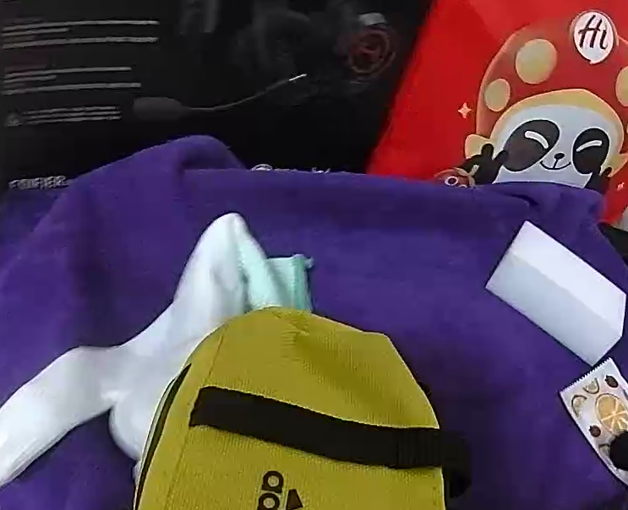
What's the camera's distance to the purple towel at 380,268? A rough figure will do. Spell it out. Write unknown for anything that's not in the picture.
twenty-seven centimetres
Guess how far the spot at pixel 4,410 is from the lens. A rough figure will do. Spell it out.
twelve centimetres
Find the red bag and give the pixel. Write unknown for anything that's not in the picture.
575,33
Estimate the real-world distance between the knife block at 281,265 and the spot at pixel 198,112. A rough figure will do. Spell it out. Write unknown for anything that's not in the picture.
unknown
